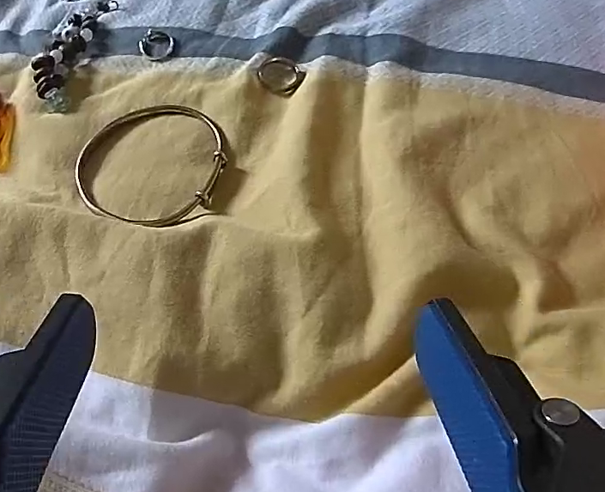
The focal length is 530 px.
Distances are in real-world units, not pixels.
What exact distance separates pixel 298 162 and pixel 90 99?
11.5 centimetres

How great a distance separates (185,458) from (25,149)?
0.165 m

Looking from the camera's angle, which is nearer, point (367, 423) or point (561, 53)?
point (367, 423)

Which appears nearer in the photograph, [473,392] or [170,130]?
[473,392]

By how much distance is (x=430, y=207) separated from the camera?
0.208 metres

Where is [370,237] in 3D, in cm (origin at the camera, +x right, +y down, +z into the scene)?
(2.7, -0.3, 20.7)

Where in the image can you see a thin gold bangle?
(154, 165)

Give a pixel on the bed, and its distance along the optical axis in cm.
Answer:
[329,266], 19.8 cm

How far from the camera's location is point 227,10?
0.286m

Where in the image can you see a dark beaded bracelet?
(65, 49)

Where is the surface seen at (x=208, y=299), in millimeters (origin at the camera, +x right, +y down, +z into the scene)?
(-33, 19, 186)

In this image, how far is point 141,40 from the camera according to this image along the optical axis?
270mm

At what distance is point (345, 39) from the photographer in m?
0.269

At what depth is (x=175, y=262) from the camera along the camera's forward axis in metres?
0.188

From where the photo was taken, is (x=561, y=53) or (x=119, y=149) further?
(x=561, y=53)

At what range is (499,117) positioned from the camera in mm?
239

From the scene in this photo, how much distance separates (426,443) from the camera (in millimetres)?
168

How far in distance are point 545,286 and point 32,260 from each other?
0.201m

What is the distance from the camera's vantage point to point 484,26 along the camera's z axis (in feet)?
0.915

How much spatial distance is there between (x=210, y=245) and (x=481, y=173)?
0.392 feet
